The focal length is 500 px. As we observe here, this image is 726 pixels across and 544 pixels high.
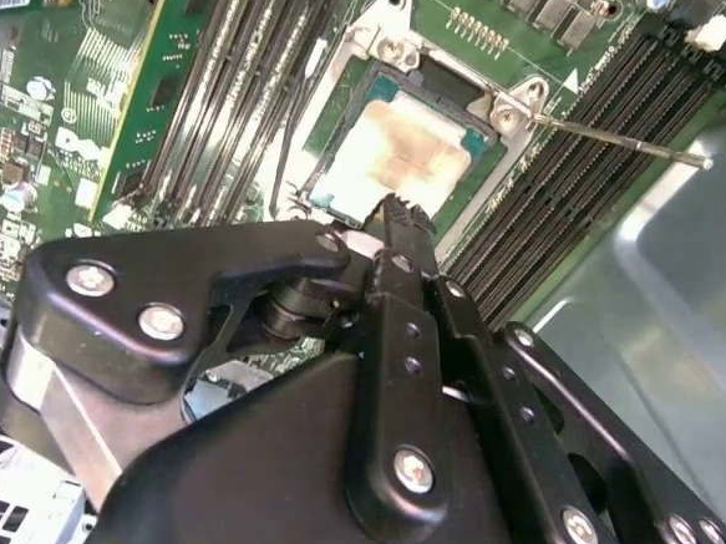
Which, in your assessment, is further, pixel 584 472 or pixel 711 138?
pixel 711 138

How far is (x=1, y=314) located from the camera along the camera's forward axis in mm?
238

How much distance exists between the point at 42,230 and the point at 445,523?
199mm

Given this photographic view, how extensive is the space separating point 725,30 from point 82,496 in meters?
0.314

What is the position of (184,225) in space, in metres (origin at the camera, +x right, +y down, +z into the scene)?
(-0.068, -0.018, 0.189)

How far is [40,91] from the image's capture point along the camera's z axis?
6.48 inches

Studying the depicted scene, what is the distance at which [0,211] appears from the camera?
0.192 m

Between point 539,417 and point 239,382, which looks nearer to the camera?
point 539,417

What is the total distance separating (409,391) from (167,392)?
35 mm

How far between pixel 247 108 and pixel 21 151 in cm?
8.6

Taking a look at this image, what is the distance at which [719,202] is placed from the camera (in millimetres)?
166

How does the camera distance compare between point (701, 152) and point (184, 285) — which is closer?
point (184, 285)

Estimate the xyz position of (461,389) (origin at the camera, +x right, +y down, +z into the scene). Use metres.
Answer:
(0.019, 0.023, 0.098)

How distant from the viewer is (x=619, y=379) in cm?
17.0

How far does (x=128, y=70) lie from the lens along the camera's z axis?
163mm

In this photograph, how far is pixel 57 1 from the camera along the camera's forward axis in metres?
0.139

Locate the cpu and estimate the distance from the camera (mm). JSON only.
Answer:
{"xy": [396, 150], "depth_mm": 170}

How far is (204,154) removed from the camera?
177mm
